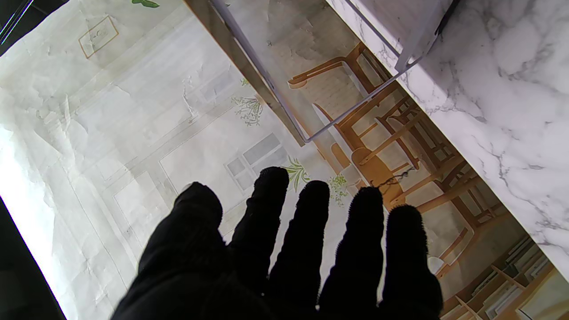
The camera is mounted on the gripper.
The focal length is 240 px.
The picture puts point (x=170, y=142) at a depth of 25.9 inches.
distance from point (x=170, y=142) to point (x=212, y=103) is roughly 6.1 inches
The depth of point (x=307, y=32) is 25.3 inches.
